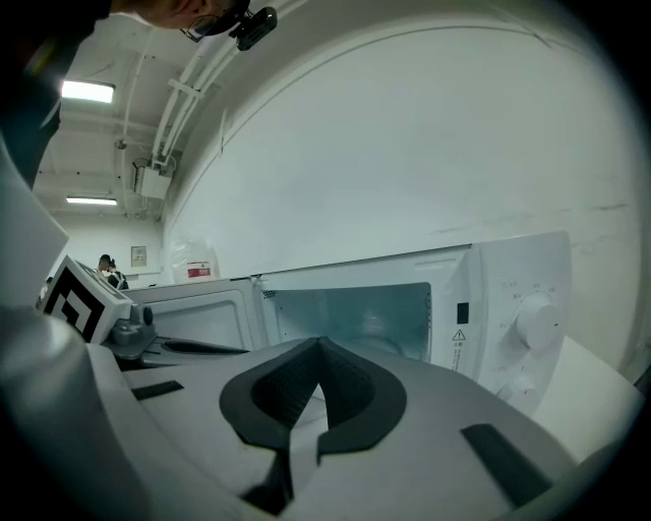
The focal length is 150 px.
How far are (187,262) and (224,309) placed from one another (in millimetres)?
1021

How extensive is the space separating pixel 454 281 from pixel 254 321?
12.59 inches

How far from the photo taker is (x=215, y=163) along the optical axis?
1097mm

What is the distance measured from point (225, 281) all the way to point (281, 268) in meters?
0.103

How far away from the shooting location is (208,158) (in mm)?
1212

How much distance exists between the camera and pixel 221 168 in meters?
1.014

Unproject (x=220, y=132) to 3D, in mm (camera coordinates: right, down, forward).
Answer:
(-1041, -1301, 1096)

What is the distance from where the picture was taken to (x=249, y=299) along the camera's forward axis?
0.273 metres

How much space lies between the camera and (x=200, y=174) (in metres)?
1.297

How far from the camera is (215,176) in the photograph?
107.3 centimetres

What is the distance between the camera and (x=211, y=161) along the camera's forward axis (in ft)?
3.783

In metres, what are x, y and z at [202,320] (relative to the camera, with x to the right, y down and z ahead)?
(-0.200, 0.096, 0.207)

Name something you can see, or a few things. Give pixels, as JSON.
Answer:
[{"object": "control knobs", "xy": [536, 325]}]

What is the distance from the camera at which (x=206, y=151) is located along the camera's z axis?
1.243 metres
